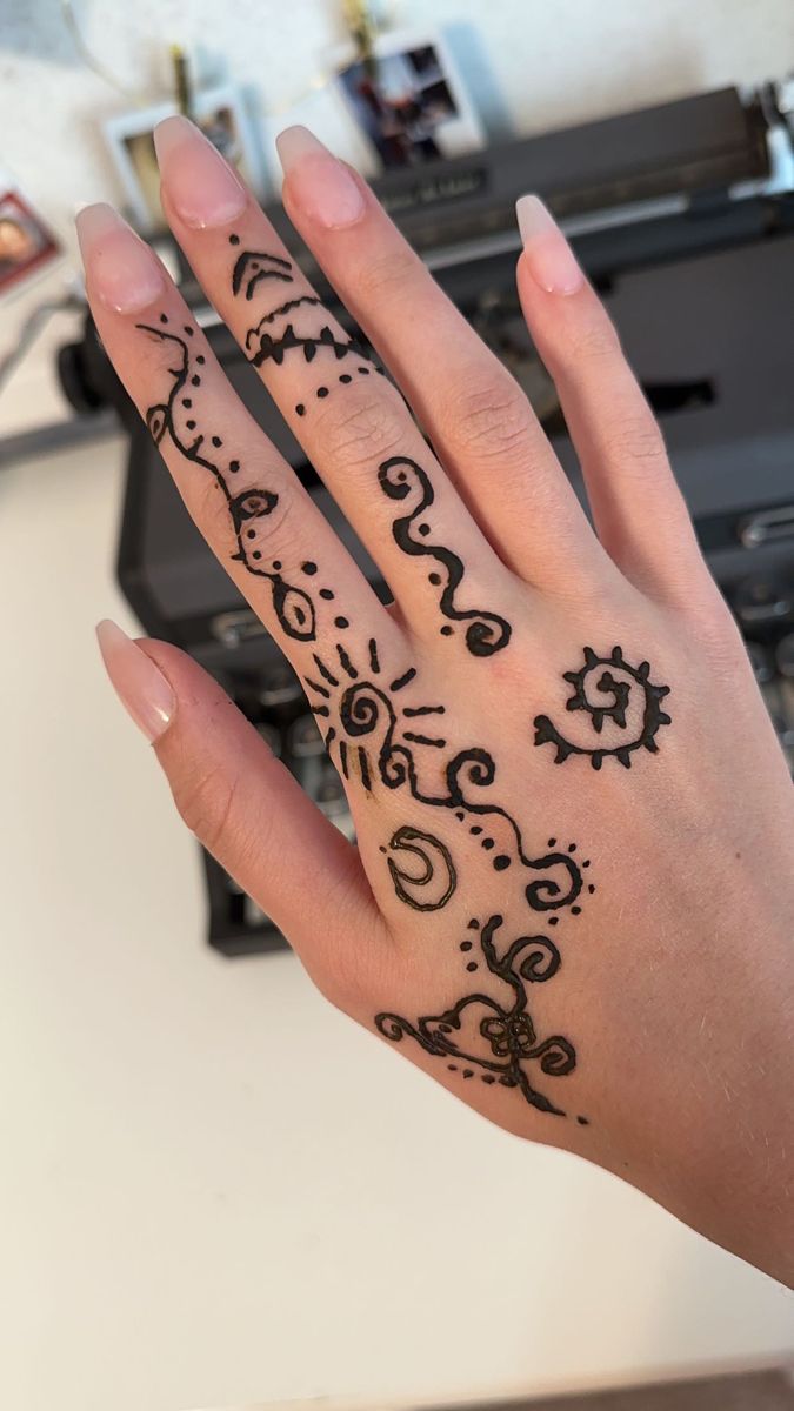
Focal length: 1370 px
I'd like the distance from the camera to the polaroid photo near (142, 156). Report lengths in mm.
It's about 510 millimeters away.
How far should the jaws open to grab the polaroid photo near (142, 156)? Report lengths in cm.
I'd put it at 5.2 centimeters.
